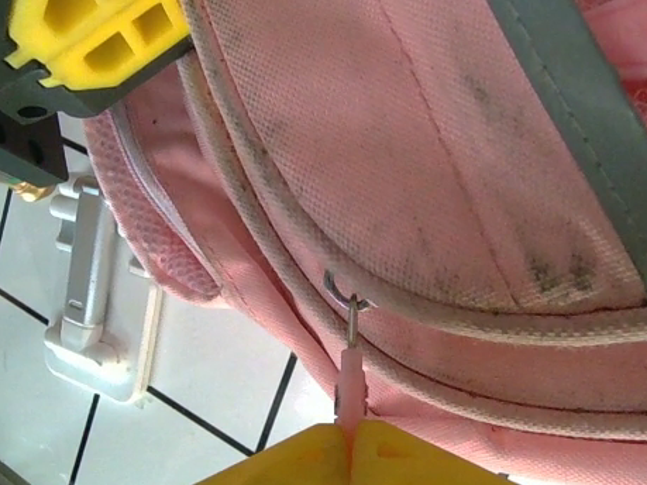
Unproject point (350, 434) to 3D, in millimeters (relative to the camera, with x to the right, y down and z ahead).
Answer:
(4, 30, 85)

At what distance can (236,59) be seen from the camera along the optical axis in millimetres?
112

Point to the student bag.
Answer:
(477,119)

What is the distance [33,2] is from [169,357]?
21.0 centimetres

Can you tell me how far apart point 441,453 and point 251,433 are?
20.1 centimetres

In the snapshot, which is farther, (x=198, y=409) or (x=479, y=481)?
(x=198, y=409)

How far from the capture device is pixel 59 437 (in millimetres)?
317

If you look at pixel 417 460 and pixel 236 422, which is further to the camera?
pixel 236 422

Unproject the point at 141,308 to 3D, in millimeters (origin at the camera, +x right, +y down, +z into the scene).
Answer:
(-89, 32, 273)

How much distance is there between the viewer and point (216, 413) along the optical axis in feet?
0.886

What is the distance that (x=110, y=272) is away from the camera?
27.1 centimetres

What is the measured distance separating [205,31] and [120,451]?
10.09 inches

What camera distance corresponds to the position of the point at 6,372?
332mm

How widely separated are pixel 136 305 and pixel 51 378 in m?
0.090

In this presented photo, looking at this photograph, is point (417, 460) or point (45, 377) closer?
point (417, 460)

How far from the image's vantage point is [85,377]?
0.933 feet

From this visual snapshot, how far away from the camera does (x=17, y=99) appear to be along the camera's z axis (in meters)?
0.117

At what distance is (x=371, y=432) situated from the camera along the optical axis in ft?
0.276
